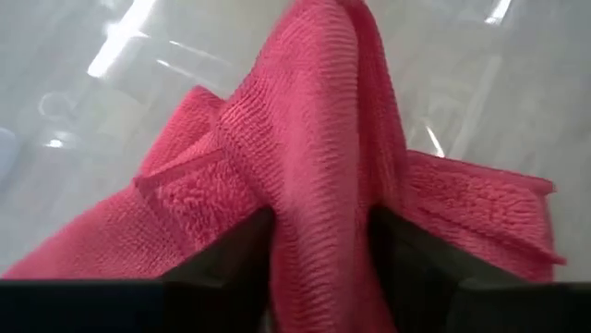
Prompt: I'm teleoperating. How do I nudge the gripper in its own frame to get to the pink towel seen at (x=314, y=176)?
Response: left: 0.5 cm; up: 2.6 cm; back: 2.0 cm

